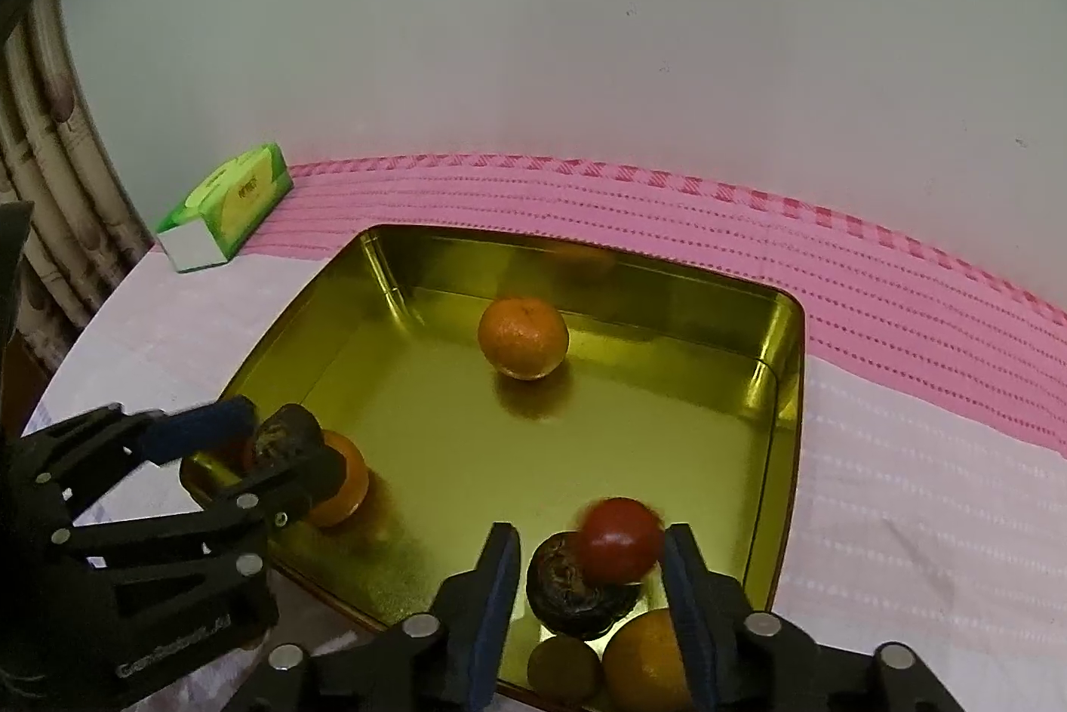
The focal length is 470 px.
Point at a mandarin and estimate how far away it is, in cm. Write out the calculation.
Location: (523, 337)
Endpoints: (477, 339), (569, 339)
Apparent size = 569 − 477 = 92 px
Real size ≈ 4.2 cm
Distance = focal length × real size / apparent size = 470 × 4.2 / 92 = 21.5 cm
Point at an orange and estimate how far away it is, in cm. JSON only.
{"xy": [646, 661], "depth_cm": 12.3}
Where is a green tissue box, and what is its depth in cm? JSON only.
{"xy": [227, 208], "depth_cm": 30.0}
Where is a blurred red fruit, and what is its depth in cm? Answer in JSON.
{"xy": [619, 540], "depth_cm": 11.3}
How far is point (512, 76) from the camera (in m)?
0.294
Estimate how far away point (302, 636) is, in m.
0.155
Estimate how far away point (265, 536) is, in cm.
10.1
